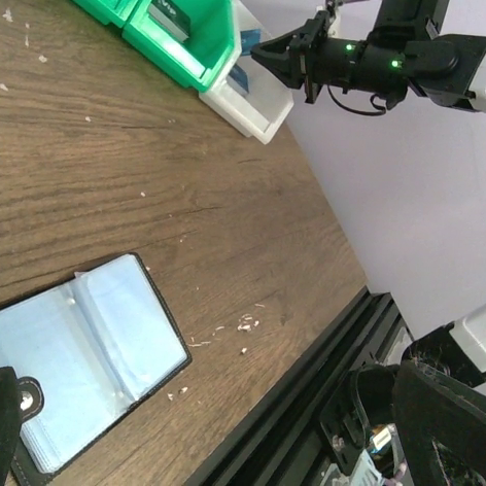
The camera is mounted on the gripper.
- my fingertips and the card holder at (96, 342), less than 9.9 cm apart?
- No.
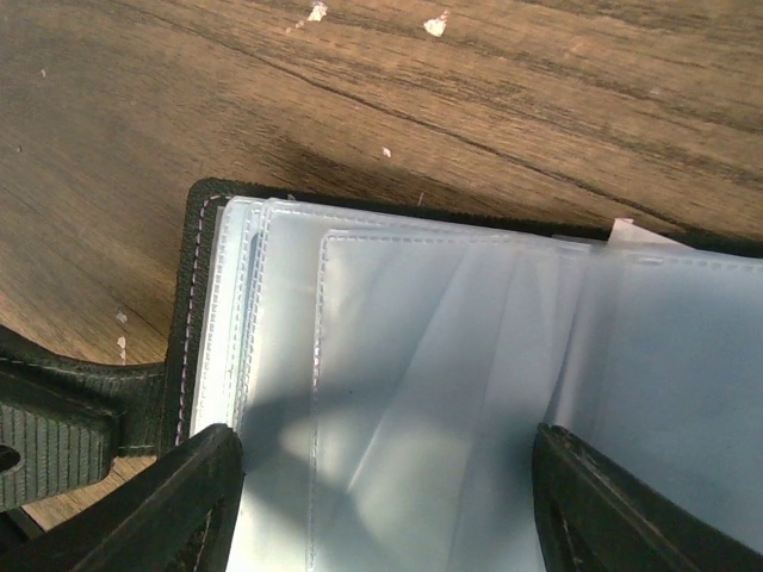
- my fingertips and the card holder at (444, 330), less than 4 cm apart?
- Yes.
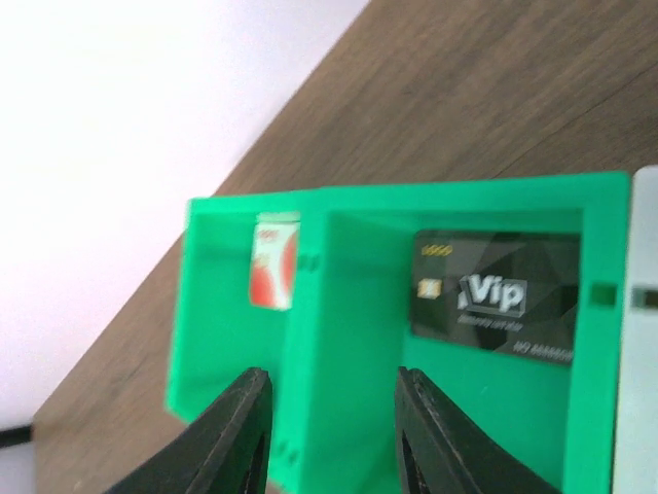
- my fingertips and the black card, less than 16 cm apart?
- Yes.
